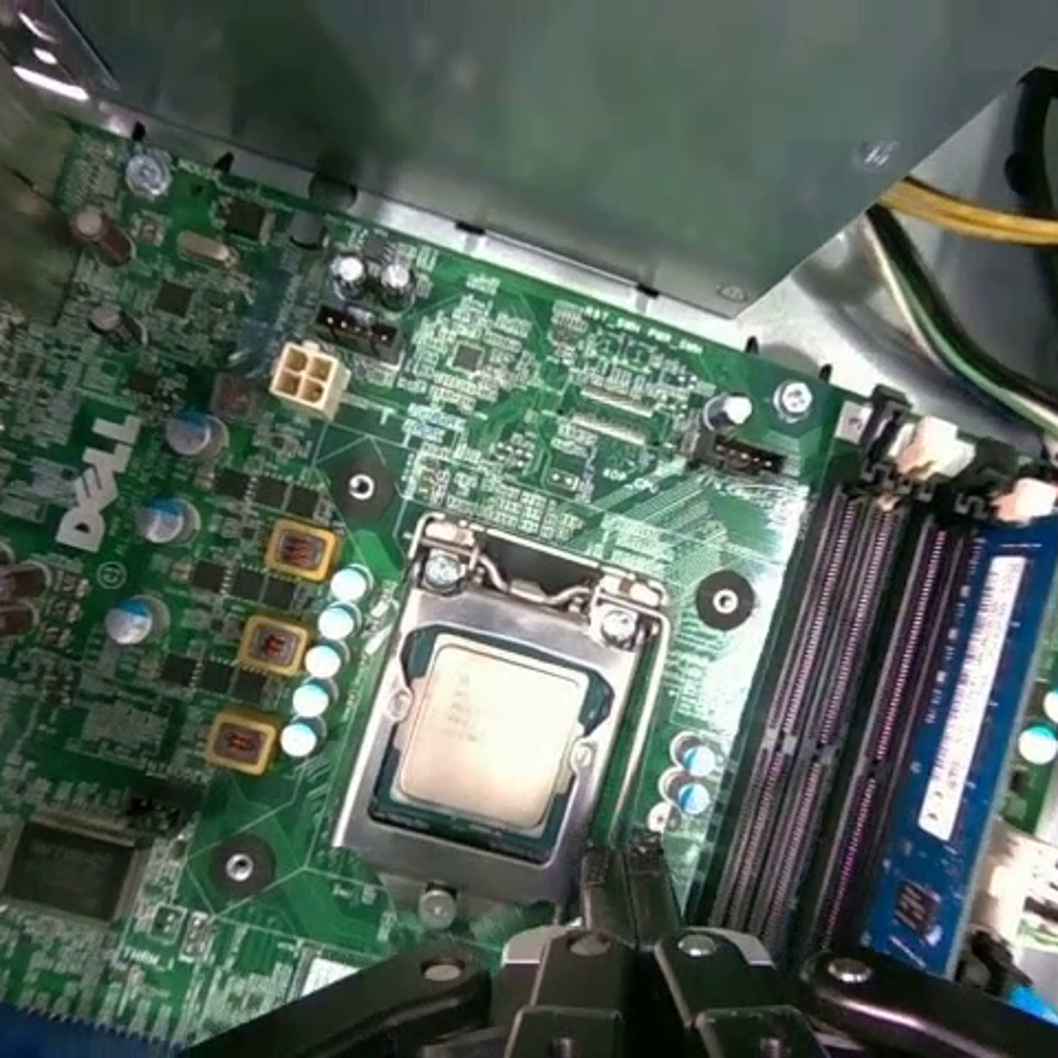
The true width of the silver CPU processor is 0.053 m.
